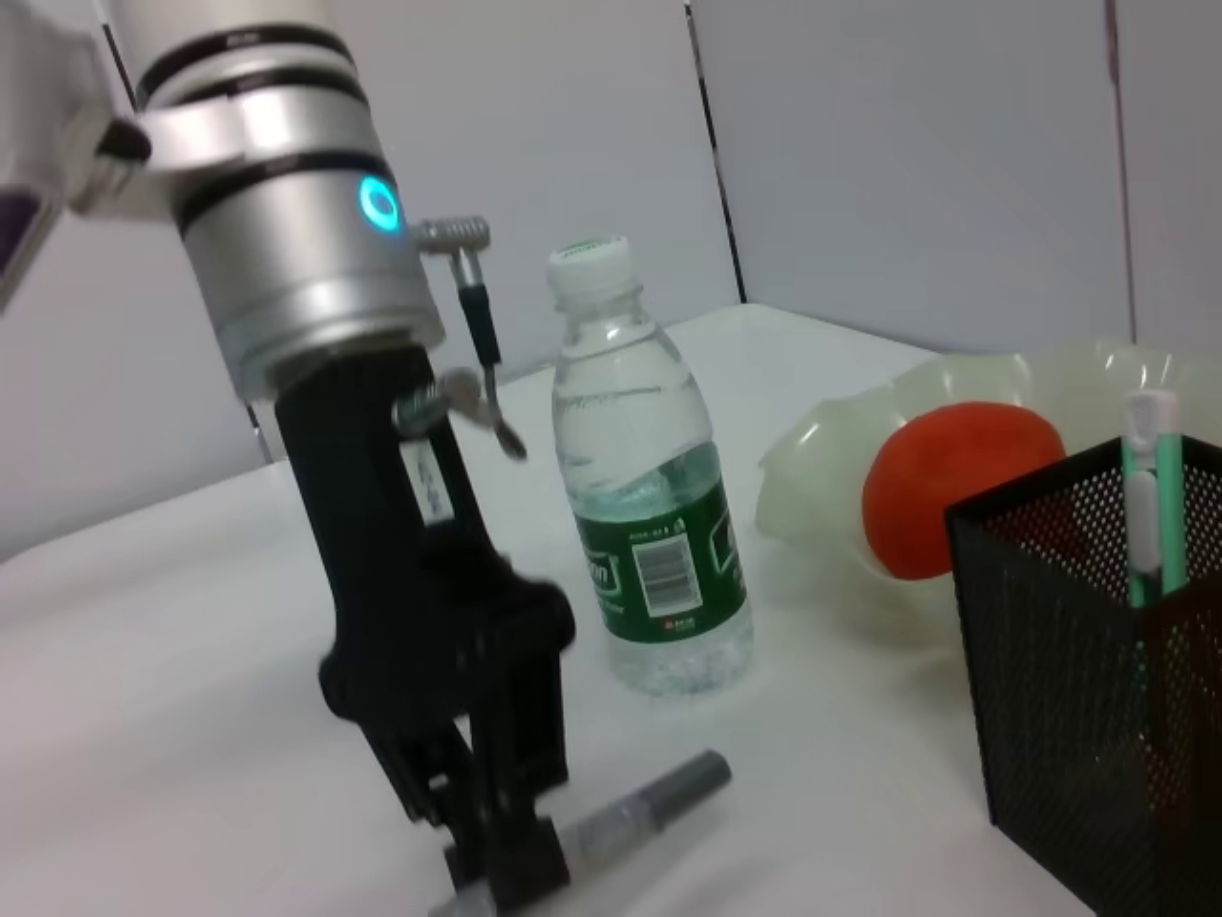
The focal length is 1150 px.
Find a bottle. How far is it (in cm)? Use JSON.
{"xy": [631, 415], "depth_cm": 41.1}
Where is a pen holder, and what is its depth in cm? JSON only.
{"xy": [1096, 692], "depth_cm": 27.8}
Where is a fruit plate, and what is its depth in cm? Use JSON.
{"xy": [816, 469], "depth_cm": 52.9}
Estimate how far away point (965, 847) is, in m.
0.350
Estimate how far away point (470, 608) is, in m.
0.305
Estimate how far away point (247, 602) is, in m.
0.641
